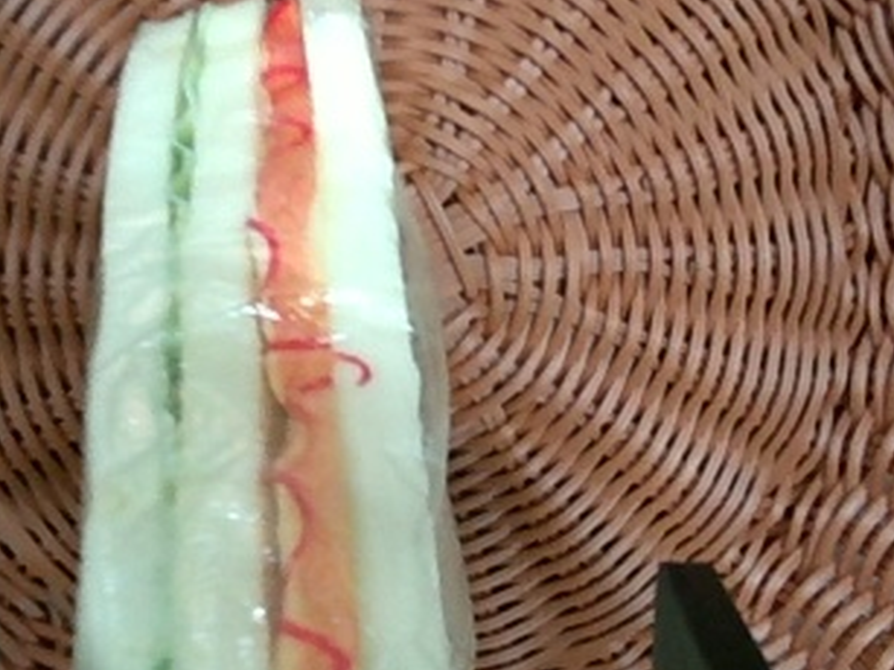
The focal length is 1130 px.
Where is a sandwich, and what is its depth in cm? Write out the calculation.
Location: (260, 438)
Opposite edges: (85, 436), (447, 436)
Apparent size = 447 - 85 = 362 px
Real size ~ 5.4 cm
Distance from the camera = focal length * real size / apparent size = 1130 * 5.4 / 362 = 16.9 cm
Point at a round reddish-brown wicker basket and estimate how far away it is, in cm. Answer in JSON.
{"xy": [790, 91], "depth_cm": 24.6}
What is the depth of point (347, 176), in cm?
17.9
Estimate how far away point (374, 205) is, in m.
0.179
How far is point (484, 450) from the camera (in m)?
0.252
